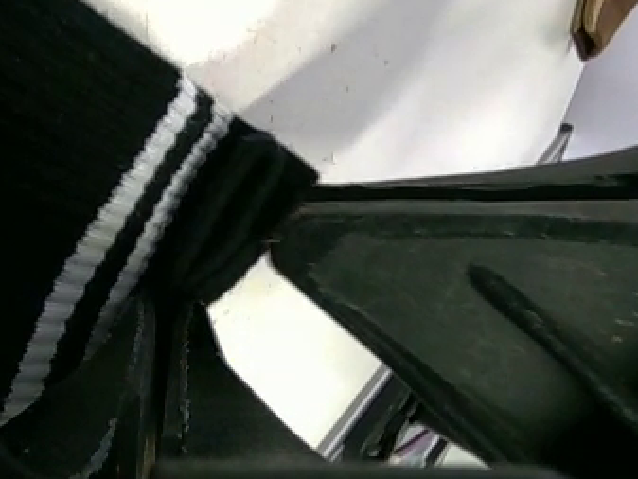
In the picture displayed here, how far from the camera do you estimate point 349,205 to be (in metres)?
0.14

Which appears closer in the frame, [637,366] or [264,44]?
[637,366]

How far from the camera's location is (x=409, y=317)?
137 mm

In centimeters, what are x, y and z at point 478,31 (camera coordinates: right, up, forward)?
(6.1, 8.1, 29.8)

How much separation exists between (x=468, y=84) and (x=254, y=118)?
174mm

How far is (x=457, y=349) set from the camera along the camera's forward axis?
139 millimetres

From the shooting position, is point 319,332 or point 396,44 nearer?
point 396,44

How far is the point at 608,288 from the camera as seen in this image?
13.0cm

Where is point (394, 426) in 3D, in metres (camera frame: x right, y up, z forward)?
(0.044, -0.113, 0.463)

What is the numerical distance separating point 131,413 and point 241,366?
5.84 inches

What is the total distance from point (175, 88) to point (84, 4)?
0.081ft

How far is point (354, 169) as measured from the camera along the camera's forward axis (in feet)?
0.80

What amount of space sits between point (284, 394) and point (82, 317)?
0.552 ft

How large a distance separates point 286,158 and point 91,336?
0.05 metres

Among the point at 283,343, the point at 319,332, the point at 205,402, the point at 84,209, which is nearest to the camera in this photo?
the point at 205,402

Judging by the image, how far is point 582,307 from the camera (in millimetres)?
132

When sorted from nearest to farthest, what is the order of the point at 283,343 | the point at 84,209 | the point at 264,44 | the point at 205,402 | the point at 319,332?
the point at 205,402 → the point at 84,209 → the point at 264,44 → the point at 283,343 → the point at 319,332

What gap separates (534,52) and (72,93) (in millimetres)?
351

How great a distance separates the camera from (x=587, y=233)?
127 mm

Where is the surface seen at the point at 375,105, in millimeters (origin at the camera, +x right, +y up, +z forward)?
(17, 42, 234)

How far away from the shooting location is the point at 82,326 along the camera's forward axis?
128mm

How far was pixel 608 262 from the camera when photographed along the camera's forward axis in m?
0.13

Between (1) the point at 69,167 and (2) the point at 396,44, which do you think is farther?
(2) the point at 396,44
